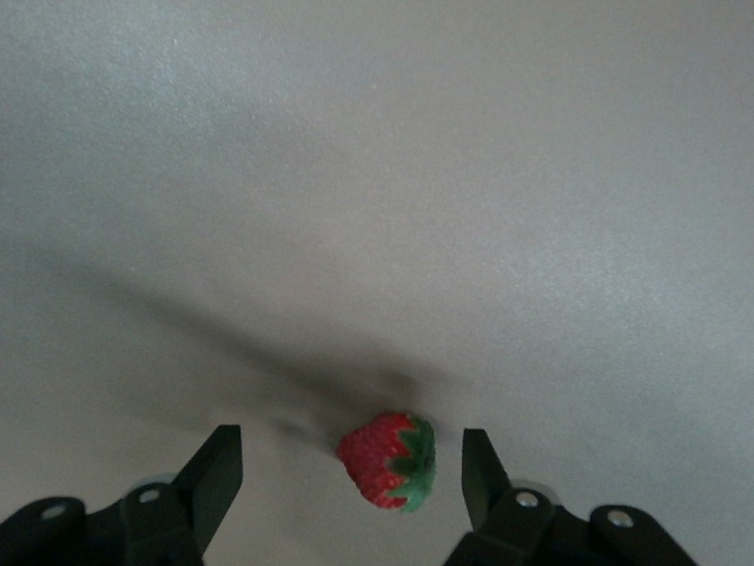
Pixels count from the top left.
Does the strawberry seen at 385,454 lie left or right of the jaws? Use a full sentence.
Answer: Aligning the TCP with the strawberry seen at 385,454 requires a shift to the right.
